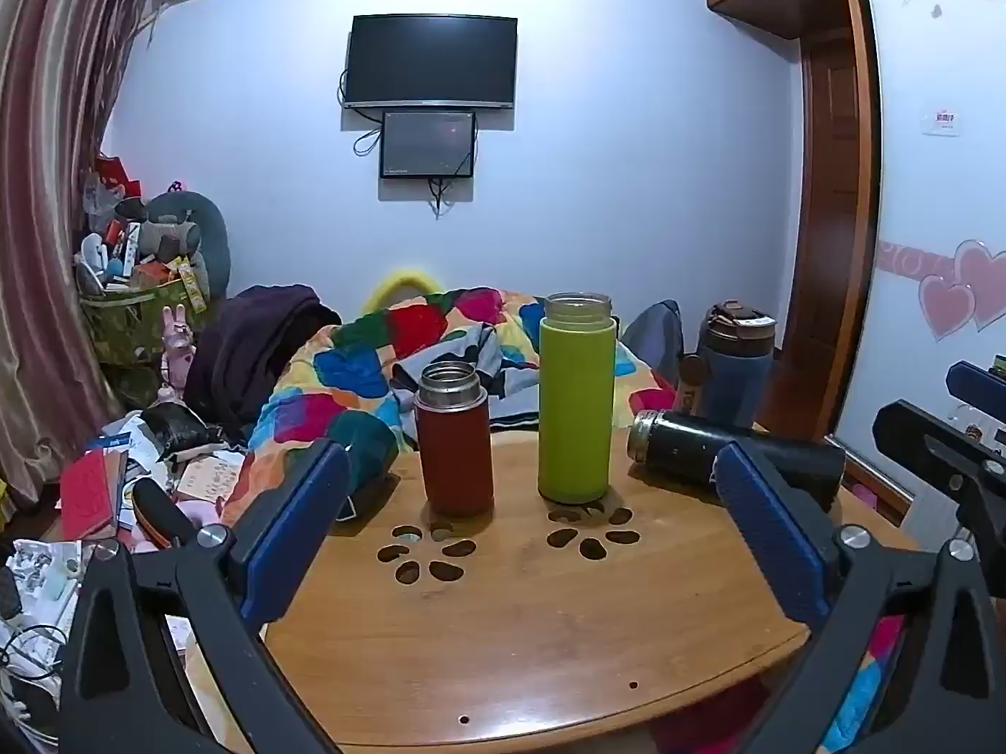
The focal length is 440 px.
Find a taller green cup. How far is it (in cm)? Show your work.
Location: (576, 398)
Edge pixels: (539, 398), (613, 399)
Span in pixels = √((613 - 539)² + (399 - 398)²) = 74 px
Physical span ≈ 6.1 cm
Depth = focal length · physical span / span in pixels = 440 · 6.1 / 74 = 36.3 cm
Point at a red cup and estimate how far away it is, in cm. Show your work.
Location: (456, 438)
Edge pixels: (418, 440), (489, 434)
Span in pixels = √((489 - 418)² + (440 - 434)²) = 71 px
Physical span ≈ 5.7 cm
Depth = focal length · physical span / span in pixels = 440 · 5.7 / 71 = 35.3 cm
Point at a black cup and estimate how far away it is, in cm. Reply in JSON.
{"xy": [685, 441], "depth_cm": 37.4}
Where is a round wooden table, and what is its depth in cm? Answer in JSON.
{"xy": [534, 627], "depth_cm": 23.4}
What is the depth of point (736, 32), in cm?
194.8
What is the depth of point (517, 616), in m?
0.24
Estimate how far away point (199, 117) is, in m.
1.46
